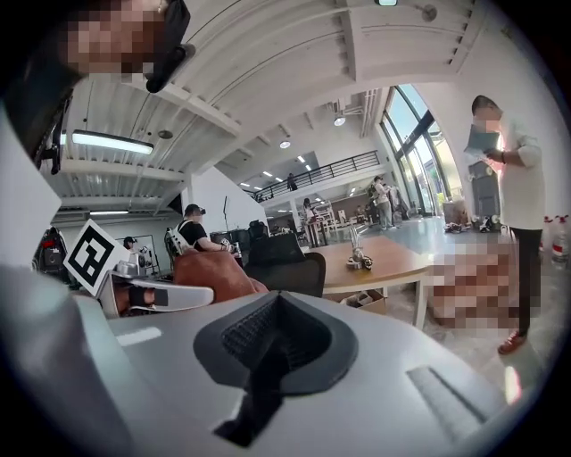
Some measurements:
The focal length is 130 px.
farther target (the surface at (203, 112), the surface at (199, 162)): surface at (199, 162)
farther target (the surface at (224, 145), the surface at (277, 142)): surface at (277, 142)
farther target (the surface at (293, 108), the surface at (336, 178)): surface at (336, 178)
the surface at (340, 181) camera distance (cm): 620
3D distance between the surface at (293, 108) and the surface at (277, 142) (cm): 563
